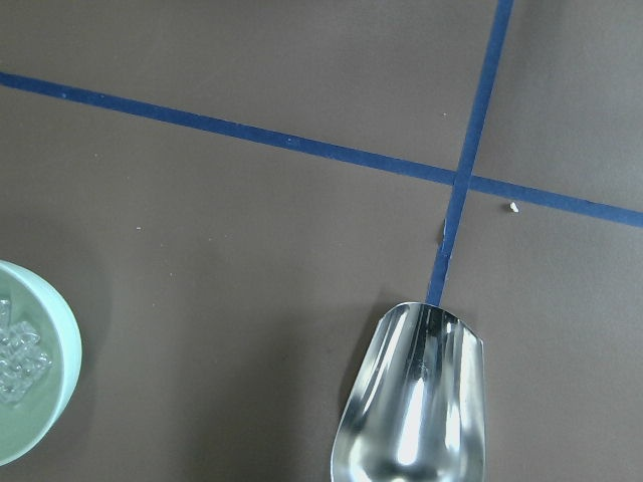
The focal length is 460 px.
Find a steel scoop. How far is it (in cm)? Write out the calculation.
Location: (412, 426)
Endpoints: (351, 392), (483, 392)
Size in the image = 483 - 351 = 132 px
Actual size ~ 9.0 cm
Distance from the camera = focal length * actual size / size in the image = 460 * 9.0 / 132 = 31.4 cm
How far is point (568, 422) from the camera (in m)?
0.326
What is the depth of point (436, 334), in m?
0.314
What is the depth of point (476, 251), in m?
0.323
